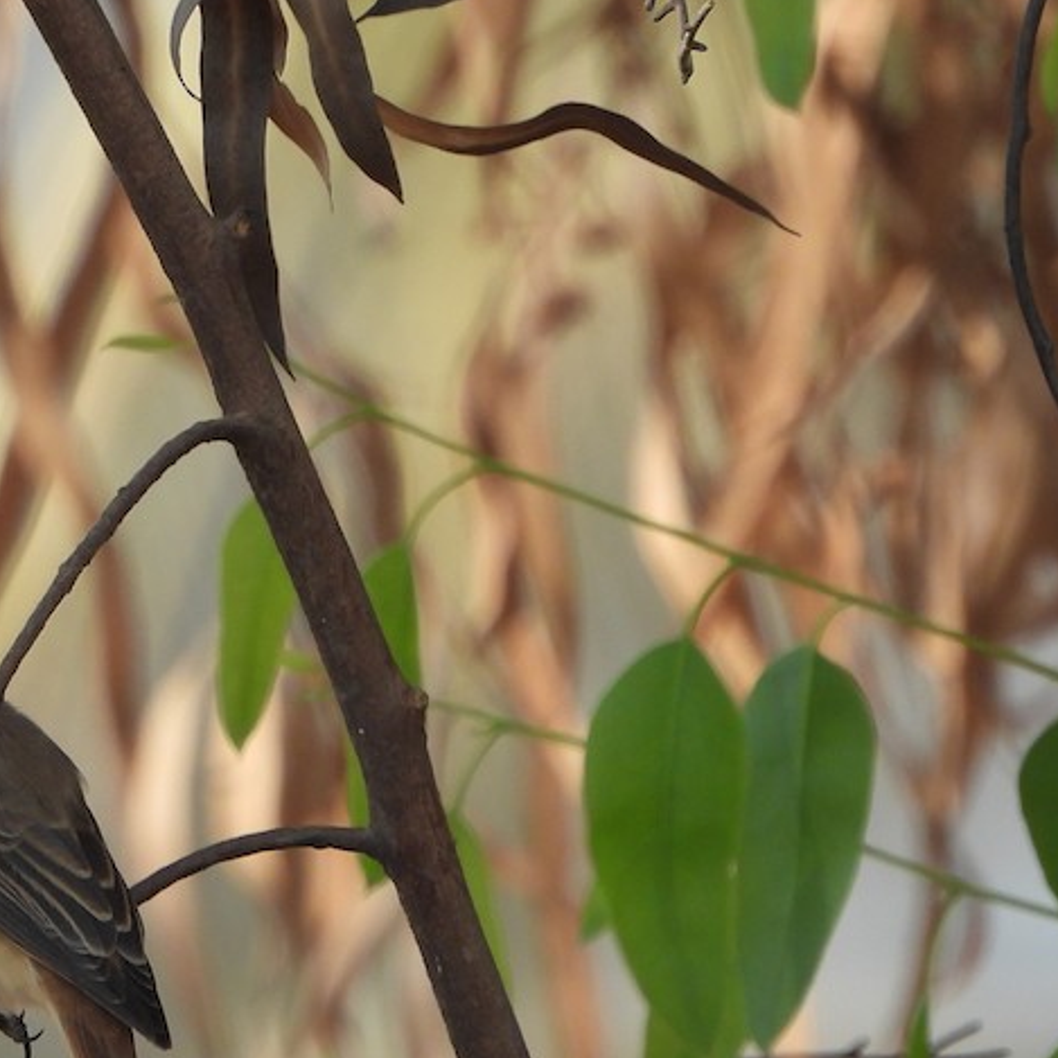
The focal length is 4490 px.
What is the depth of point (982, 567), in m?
1.480
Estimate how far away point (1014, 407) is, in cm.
147.6
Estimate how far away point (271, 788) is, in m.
1.465
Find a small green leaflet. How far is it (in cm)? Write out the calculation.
Pixel: (668, 835)
Opposite edges: (653, 650), (695, 1045)
Apparent span = √((695 − 653)² + (1045 − 650)²) = 397 px
True span ≈ 10.0 cm
Depth = focal length × true span / apparent span = 4490 × 10.0 / 397 = 113.1 cm
